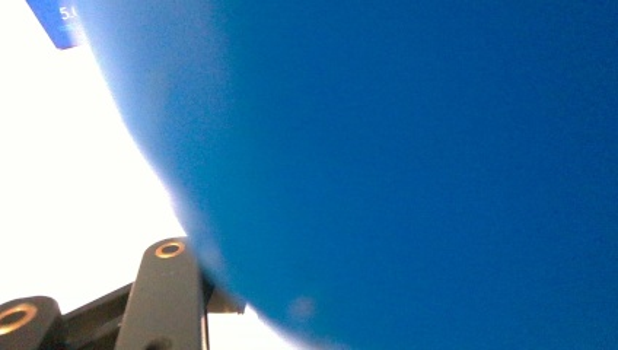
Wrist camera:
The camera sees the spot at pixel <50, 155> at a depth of 21.2 centimetres.
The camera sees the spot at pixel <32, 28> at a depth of 32.8 centimetres.
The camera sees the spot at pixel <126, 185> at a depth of 19.5 centimetres.
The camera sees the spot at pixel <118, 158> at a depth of 21.0 centimetres.
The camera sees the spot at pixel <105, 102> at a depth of 24.9 centimetres.
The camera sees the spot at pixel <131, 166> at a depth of 20.5 centimetres.
